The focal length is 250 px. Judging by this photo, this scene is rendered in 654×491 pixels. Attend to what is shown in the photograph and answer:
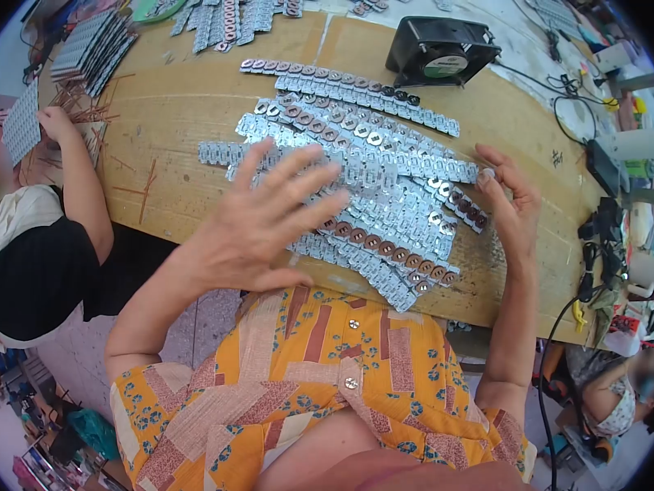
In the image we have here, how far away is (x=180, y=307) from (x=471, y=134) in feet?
1.417

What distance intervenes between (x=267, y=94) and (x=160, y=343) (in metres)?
0.369

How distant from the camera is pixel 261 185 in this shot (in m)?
0.214

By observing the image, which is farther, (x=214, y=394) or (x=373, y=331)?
(x=373, y=331)

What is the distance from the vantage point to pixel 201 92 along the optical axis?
0.288 m

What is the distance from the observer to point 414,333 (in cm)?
28.2

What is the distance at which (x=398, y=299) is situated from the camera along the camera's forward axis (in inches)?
12.17

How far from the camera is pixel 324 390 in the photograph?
0.651 ft

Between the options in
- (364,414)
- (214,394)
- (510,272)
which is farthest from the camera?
(510,272)

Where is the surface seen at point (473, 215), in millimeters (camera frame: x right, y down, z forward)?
(197, -42, 296)

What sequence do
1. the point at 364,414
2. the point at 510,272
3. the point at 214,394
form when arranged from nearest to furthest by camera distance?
the point at 364,414 < the point at 214,394 < the point at 510,272

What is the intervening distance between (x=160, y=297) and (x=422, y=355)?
11.91 inches

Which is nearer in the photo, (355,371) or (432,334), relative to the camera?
(355,371)

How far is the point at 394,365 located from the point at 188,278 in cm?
23.0

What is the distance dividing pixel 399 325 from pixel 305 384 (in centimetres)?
14.8

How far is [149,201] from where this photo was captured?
1.035ft

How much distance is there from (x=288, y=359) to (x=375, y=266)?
0.150 metres

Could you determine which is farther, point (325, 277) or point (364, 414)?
point (325, 277)

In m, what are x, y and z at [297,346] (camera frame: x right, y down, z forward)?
(-0.029, 0.102, 0.241)

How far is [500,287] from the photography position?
32.0 centimetres

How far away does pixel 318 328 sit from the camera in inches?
10.67

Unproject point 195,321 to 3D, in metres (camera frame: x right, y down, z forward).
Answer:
(-0.700, 0.400, 1.168)

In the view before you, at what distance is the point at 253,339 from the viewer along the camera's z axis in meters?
0.245
